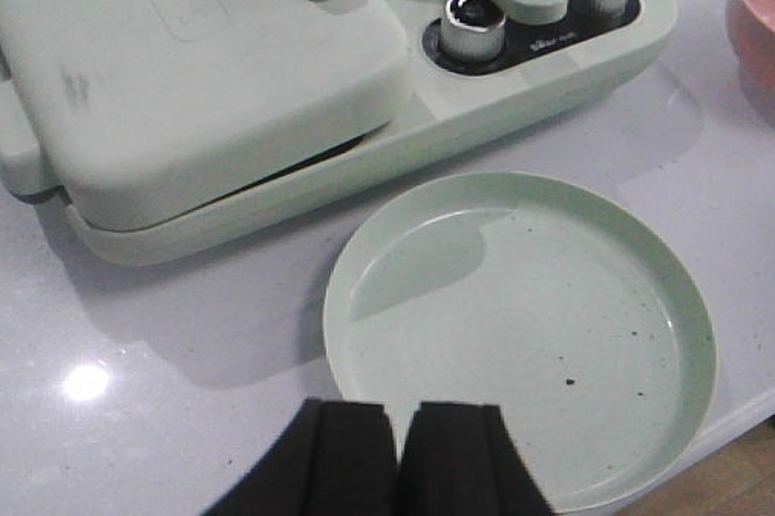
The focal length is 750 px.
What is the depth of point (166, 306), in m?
0.373
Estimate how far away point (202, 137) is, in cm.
31.1
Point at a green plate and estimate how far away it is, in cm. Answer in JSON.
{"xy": [512, 290], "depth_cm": 38.3}
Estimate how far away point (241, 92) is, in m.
0.320
